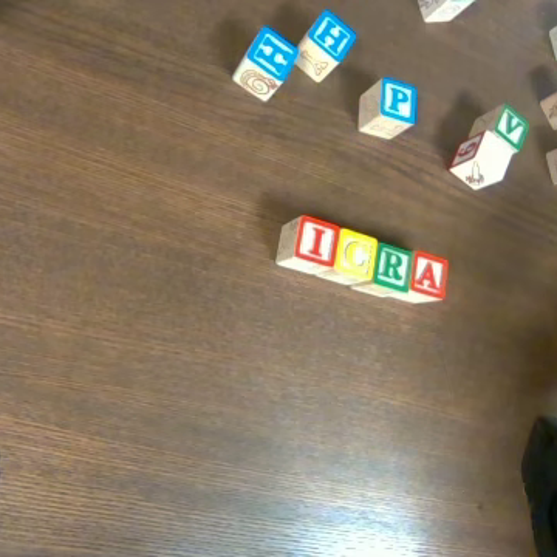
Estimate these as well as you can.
Query: Distance the end effector must still advance to come level with the cube at (263,70)?
(a) 29.0 cm
(b) 44.0 cm
(c) 66.6 cm
(d) 101.0 cm
Result: (a) 29.0 cm
Query: Shift the hand to face the cube at (263,70): how much over and up or down?
(a) right by 1.3 cm, down by 5.0 cm
(b) right by 1.3 cm, up by 5.0 cm
Result: (b) right by 1.3 cm, up by 5.0 cm
